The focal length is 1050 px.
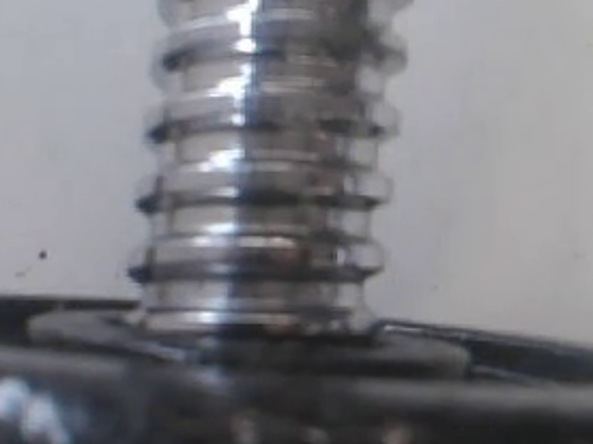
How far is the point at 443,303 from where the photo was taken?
138 millimetres

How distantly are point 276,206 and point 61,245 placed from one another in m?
0.060

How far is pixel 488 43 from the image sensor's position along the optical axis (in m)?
0.142

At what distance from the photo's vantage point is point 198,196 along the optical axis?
0.287 ft

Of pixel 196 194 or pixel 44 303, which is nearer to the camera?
pixel 196 194

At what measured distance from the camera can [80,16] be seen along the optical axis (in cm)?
14.2

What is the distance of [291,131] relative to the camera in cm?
8.7

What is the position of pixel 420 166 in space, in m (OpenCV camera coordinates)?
(0.016, -0.007, 0.140)

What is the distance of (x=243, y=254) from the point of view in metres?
0.085

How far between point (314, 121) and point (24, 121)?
6.5 cm

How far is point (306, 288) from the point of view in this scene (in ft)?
0.281

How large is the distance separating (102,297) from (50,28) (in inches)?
1.46

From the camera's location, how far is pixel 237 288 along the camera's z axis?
85mm

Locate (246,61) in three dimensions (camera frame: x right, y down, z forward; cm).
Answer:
(-0.4, -1.3, 8.8)

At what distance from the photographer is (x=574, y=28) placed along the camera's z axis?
0.142 metres

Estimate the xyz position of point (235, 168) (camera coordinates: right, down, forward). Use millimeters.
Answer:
(-5, -4, 86)

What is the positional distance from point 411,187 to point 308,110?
5.5cm

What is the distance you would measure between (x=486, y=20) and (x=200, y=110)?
0.213 feet
